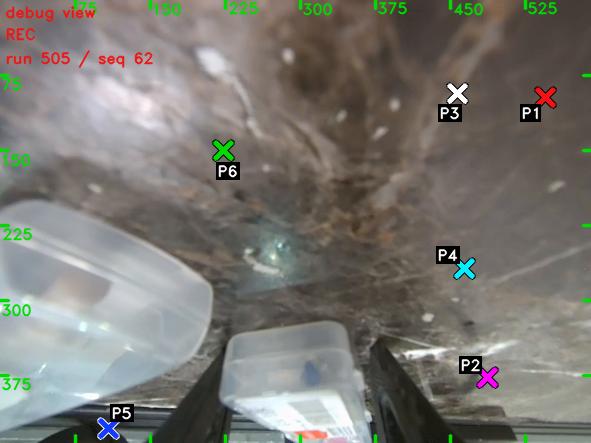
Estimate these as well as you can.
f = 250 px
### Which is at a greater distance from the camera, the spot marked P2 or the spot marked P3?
spot marked P2

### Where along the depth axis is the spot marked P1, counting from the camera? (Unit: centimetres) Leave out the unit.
3.5

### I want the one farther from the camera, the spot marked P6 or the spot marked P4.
spot marked P4

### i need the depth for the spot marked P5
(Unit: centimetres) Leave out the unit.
17.2

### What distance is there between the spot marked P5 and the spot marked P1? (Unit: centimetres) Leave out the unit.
26.0

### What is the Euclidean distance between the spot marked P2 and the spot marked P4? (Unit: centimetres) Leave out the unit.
10.5

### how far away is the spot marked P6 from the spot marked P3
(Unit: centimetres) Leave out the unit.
3.6

